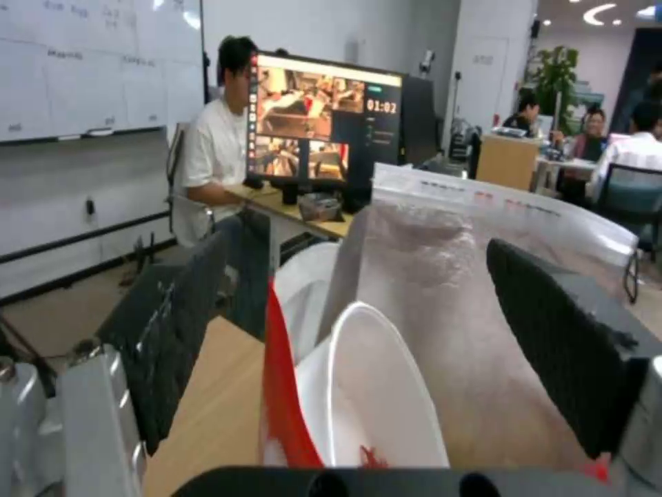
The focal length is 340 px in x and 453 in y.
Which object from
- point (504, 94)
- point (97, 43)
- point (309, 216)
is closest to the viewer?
point (309, 216)

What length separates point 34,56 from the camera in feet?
6.665

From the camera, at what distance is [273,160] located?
1341mm

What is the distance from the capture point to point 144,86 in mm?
2609

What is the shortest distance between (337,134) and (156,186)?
2.200m

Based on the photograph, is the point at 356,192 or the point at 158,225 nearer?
the point at 356,192

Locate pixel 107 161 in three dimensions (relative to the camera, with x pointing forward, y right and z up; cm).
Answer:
(257.5, -171.9, 50.7)

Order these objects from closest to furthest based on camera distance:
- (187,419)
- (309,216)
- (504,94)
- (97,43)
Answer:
1. (187,419)
2. (309,216)
3. (97,43)
4. (504,94)

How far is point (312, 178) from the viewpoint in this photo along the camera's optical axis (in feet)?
4.496

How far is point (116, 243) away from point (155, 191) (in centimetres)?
45.2

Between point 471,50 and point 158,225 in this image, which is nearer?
point 158,225

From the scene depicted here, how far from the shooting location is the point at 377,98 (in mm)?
1415

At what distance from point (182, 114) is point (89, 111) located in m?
0.741

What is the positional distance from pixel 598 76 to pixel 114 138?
20.776 feet

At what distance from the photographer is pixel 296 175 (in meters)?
1.358

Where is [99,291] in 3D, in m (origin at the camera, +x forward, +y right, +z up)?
(2.525, -1.744, -0.240)

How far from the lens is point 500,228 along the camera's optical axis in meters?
0.395

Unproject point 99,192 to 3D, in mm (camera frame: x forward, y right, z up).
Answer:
(2582, -1783, 328)

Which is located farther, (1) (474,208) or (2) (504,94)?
(2) (504,94)

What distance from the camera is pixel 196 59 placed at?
294.4cm

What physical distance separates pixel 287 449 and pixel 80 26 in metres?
2.837

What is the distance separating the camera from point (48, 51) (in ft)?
6.844

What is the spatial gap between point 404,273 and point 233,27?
335.9 cm
